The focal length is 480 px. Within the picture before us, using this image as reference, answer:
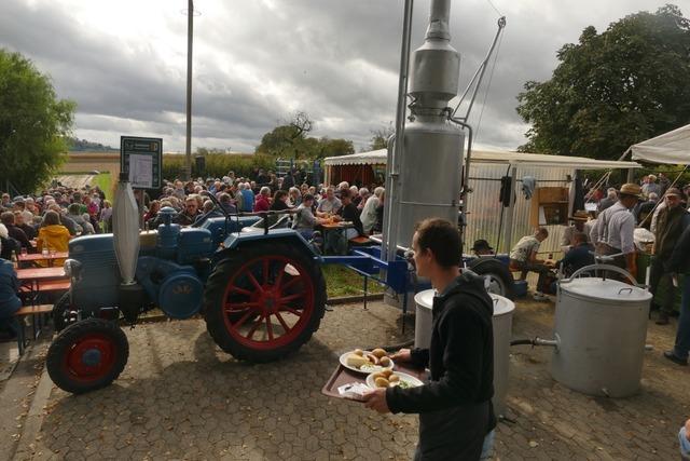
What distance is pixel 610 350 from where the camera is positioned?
3936 millimetres

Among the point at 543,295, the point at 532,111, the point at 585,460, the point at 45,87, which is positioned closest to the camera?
the point at 585,460

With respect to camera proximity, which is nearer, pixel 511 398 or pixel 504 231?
pixel 511 398

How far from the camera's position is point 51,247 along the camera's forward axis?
688 cm

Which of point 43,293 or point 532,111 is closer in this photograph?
point 43,293

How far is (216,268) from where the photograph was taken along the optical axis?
4230 mm

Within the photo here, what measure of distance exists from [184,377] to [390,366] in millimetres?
2695

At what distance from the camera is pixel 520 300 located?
23.4ft

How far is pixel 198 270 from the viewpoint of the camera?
470 cm

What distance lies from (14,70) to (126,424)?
24151 millimetres

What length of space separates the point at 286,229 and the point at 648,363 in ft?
12.9

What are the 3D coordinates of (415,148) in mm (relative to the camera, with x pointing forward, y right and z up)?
(5195, 767, 890)

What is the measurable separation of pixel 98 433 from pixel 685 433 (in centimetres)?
345

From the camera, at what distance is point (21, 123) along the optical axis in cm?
2144

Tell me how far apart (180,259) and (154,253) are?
0.24 m

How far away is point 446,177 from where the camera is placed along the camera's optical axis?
5.24 m

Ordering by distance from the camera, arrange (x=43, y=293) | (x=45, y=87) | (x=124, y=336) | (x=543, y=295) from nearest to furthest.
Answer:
(x=124, y=336), (x=43, y=293), (x=543, y=295), (x=45, y=87)

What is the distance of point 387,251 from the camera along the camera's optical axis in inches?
208

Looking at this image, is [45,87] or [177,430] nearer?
[177,430]

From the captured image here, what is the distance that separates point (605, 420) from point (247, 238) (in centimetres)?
329

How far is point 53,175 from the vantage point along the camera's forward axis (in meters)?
23.6

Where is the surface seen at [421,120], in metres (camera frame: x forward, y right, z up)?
(5.26, 0.84, 1.21)

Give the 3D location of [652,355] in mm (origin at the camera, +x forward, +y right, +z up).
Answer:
(5113, 3291, -1337)
